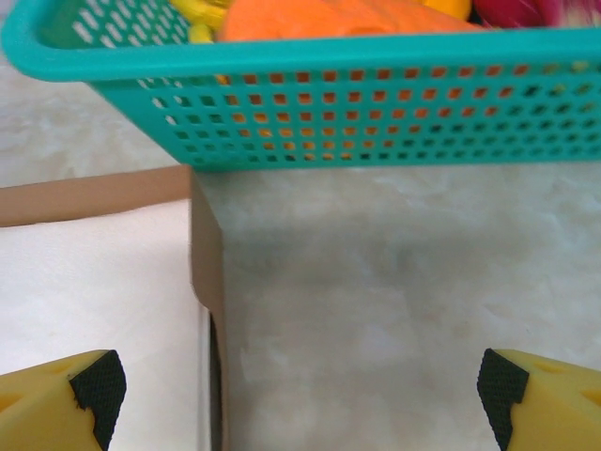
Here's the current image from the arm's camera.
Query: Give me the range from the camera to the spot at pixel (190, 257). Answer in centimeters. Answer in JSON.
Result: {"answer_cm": 14.5}
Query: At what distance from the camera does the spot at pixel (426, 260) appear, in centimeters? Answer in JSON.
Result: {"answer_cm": 19.8}
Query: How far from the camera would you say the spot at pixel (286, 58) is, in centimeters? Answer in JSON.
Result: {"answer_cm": 12.4}
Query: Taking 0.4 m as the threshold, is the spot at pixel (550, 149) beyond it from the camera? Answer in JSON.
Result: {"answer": false}
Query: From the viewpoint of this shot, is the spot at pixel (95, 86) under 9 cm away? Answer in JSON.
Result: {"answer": false}
